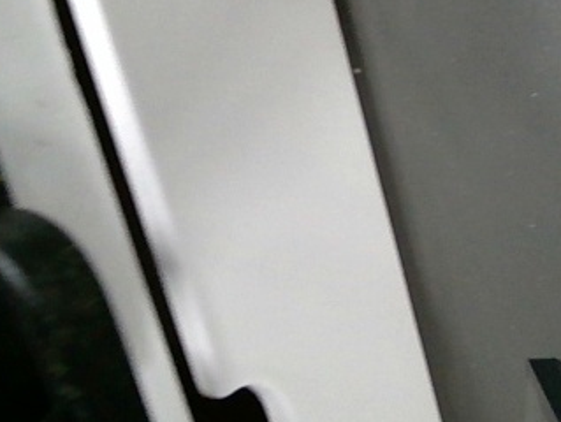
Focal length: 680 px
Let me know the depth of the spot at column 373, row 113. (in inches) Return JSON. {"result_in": 10.0}
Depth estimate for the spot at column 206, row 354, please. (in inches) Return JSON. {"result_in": 6.9}
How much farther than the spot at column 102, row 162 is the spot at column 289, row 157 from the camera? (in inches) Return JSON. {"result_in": 1.6}
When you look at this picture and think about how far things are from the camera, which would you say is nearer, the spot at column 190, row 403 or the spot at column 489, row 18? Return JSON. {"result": "spot at column 190, row 403"}
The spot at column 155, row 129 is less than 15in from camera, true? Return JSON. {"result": true}
